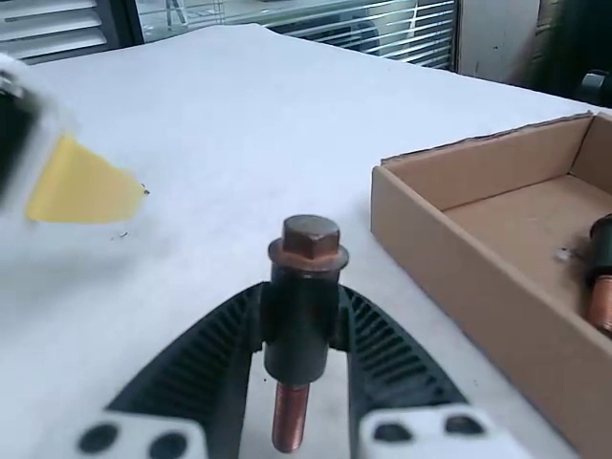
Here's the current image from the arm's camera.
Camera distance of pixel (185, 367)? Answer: Along the camera's viewing axis, pixel (185, 367) is 9 centimeters out.
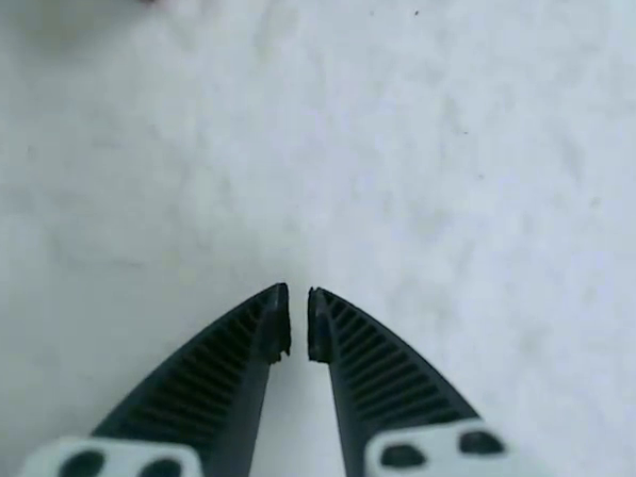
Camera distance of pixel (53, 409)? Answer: Along the camera's viewing axis, pixel (53, 409) is 14 centimeters out.
